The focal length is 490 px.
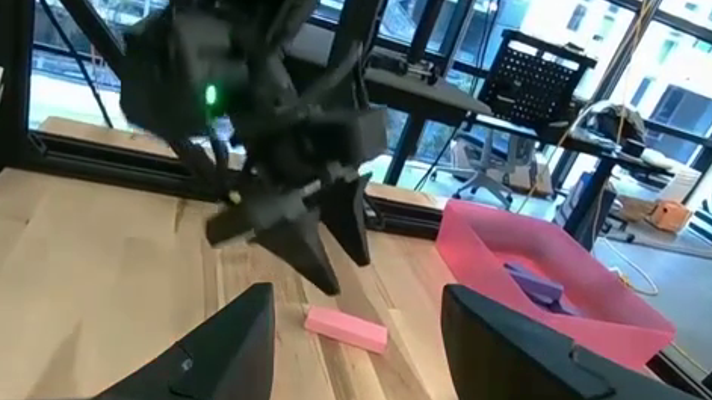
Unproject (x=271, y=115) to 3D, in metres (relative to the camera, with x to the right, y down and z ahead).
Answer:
(-0.060, -0.059, 0.346)

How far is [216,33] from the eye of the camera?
0.30 m

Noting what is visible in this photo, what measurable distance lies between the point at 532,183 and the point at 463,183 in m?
0.61

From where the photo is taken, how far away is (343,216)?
16.40 inches

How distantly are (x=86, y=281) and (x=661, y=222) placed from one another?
15.564 feet

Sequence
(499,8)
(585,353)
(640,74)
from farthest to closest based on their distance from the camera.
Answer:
(640,74) → (499,8) → (585,353)

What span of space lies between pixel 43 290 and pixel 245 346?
14.69 inches

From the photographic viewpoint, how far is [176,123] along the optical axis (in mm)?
289

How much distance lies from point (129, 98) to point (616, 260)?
12.412 feet

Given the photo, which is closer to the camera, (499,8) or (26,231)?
(26,231)

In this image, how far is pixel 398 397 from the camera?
0.40 metres

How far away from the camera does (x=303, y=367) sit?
0.39 metres

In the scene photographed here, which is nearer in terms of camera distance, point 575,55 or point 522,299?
point 522,299

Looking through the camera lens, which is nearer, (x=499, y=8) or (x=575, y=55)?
(x=575, y=55)

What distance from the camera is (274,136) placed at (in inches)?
13.81

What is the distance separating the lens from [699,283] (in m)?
3.65

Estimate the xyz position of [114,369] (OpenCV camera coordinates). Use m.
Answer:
(-0.167, 0.116, 0.324)

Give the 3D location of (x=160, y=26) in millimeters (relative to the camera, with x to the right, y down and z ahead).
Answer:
(-112, -99, 279)

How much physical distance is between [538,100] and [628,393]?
8.204 feet

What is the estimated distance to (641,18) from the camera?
379.1 cm

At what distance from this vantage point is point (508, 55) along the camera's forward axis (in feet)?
7.34

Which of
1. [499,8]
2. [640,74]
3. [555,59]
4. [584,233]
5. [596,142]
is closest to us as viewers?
[555,59]

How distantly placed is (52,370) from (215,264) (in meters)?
0.19
